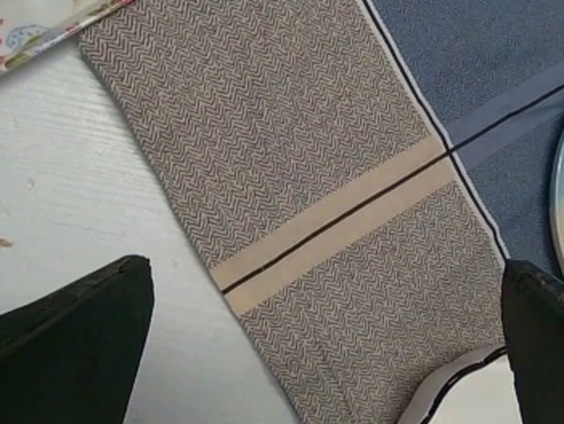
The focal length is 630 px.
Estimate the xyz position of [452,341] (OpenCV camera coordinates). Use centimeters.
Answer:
(9.6, 7.3, 34.9)

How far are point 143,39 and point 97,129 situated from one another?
0.049 m

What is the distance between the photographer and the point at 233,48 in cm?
32.7

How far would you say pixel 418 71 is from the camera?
1.150 feet

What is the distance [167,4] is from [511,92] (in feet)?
0.654

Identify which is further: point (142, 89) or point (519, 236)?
point (519, 236)

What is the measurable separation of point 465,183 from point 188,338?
0.567 feet

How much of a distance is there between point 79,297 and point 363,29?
0.268m

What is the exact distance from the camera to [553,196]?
0.357m

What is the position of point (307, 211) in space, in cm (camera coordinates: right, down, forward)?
(1.4, -0.1, 33.2)

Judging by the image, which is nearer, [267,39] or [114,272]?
[114,272]

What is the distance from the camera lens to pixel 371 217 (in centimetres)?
34.0

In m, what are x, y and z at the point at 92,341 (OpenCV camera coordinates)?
(-0.034, 0.023, 0.119)

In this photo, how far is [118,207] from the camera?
31.5 centimetres

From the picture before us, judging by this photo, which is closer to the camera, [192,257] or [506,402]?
[192,257]

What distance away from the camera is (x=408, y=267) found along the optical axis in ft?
1.121

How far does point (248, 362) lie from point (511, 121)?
0.204 metres

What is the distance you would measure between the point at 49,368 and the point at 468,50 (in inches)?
12.51

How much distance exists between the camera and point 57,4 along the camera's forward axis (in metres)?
0.309

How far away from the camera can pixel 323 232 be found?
13.13 inches

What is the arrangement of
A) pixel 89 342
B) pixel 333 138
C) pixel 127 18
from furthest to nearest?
pixel 333 138
pixel 127 18
pixel 89 342

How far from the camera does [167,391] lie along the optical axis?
0.317 metres

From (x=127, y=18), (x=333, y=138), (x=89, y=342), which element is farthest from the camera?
(x=333, y=138)
